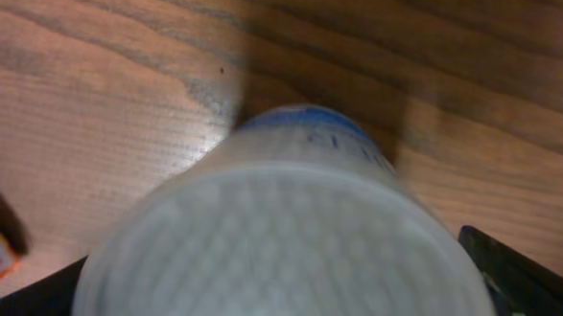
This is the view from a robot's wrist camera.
Work out where to send the fingers, relative to themselves, to reach the frosted plastic container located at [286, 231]. left 0.1 inches, up 1.3 inches and back 1.1 inches
